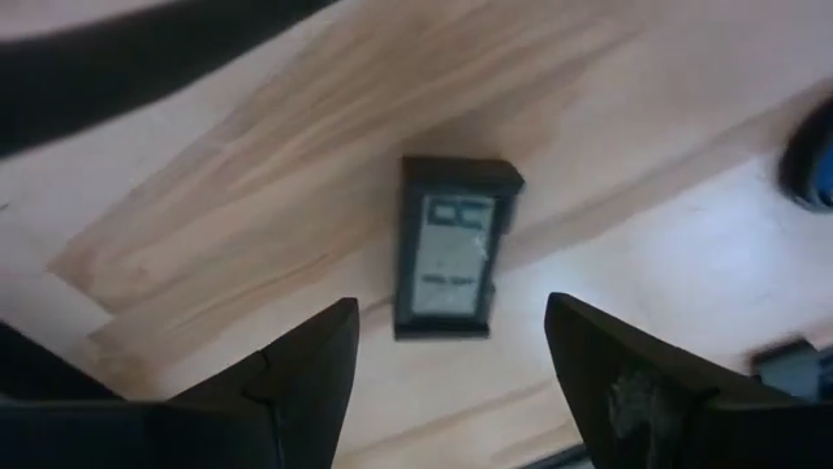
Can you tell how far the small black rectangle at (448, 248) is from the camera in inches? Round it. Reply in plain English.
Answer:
The distance between the camera and the small black rectangle at (448, 248) comes out to 5 inches.
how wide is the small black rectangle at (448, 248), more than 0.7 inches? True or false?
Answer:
True
